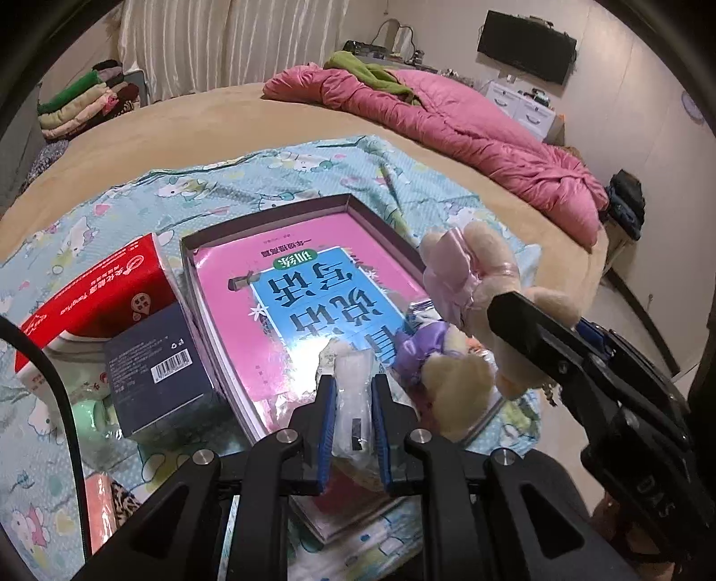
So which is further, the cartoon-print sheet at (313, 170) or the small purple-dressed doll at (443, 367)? The cartoon-print sheet.
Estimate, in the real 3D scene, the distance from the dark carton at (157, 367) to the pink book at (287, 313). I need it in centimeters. Approx. 12.9 centimeters.
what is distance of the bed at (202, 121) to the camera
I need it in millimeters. Approx. 594 millimeters.
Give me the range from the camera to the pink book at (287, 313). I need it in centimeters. Approx. 24.4 centimeters.
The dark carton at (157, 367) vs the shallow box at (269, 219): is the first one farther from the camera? No.
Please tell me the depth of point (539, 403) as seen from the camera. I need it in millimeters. Approx. 225 millimeters.
